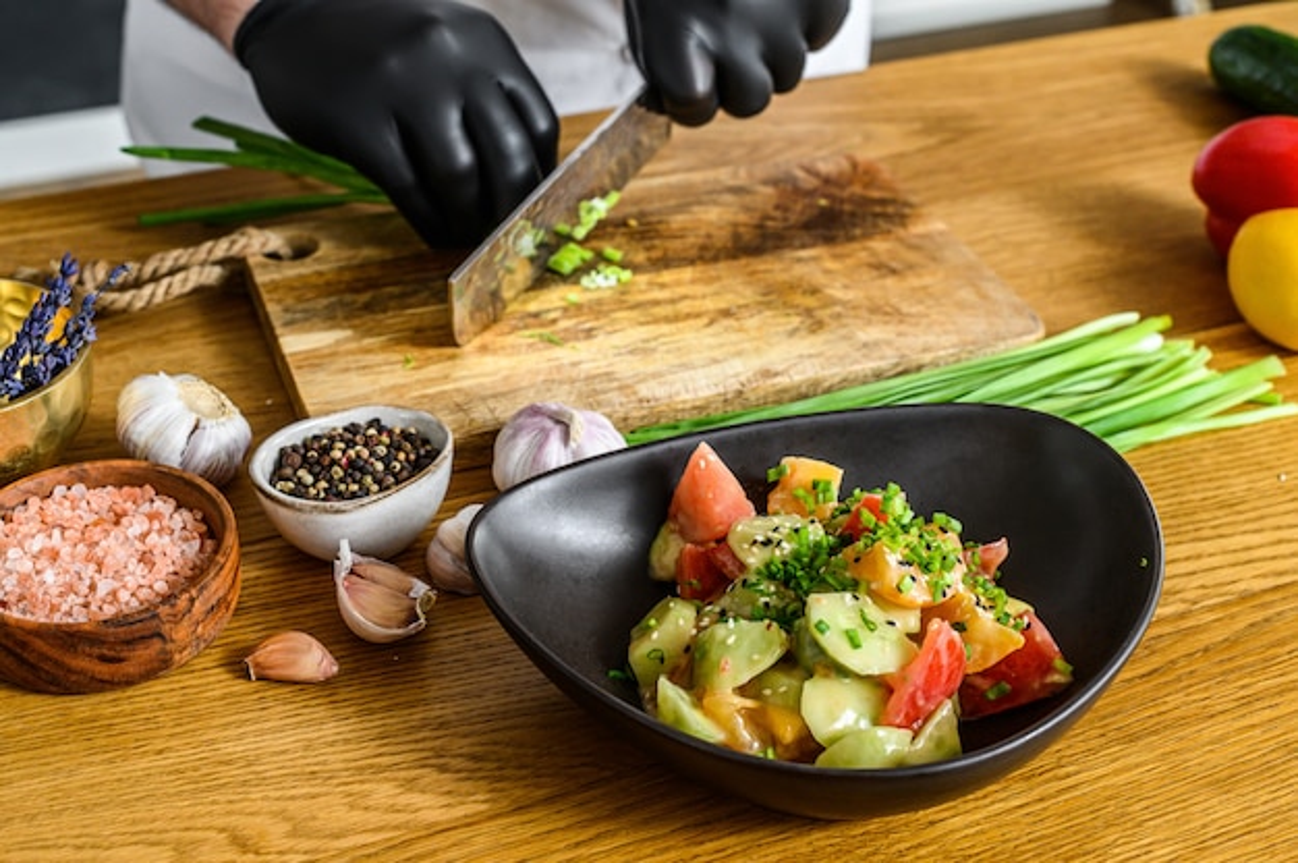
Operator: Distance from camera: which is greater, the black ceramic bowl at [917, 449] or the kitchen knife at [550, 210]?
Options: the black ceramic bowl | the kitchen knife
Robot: the kitchen knife
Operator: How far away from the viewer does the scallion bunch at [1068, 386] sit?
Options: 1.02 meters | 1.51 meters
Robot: 1.02 meters
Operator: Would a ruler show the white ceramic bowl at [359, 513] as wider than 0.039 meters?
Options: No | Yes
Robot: Yes
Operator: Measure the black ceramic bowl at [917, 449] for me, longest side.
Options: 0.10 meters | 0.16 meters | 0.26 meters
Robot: 0.26 meters
